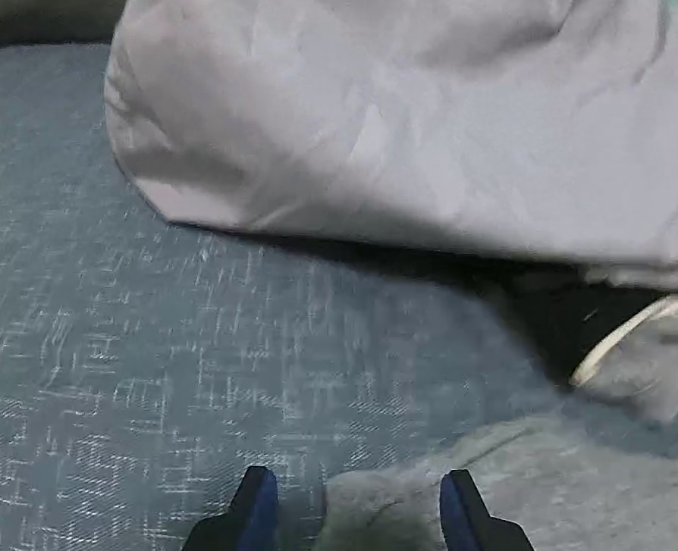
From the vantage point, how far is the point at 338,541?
5.92 inches

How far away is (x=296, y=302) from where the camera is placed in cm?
22.5

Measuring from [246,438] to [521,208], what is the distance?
0.170m

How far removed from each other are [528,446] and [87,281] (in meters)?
0.221

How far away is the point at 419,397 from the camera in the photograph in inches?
8.03

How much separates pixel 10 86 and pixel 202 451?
397 mm

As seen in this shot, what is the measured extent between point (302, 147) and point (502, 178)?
0.343 feet

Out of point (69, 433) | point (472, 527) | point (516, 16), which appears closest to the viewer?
point (472, 527)

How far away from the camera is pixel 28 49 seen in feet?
1.260

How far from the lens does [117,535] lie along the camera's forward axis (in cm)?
13.6

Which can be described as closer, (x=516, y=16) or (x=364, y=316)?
(x=364, y=316)

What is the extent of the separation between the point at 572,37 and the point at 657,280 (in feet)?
0.701

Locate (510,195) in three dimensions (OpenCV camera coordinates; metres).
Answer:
(0.087, -0.043, 0.227)

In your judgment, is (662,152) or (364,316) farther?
(662,152)

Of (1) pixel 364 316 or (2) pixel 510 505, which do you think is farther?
(1) pixel 364 316

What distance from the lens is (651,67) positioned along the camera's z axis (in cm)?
29.4

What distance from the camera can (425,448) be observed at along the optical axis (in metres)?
0.187

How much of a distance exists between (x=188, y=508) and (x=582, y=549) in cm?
16.4

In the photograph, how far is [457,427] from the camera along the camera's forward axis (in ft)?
0.647

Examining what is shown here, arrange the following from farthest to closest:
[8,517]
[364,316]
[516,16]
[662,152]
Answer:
1. [516,16]
2. [662,152]
3. [364,316]
4. [8,517]

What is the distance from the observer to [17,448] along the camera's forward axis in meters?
0.147

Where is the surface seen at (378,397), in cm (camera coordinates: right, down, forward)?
(1.7, 5.3, 19.9)

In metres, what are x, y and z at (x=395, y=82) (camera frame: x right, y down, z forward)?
(0.031, -0.112, 0.252)
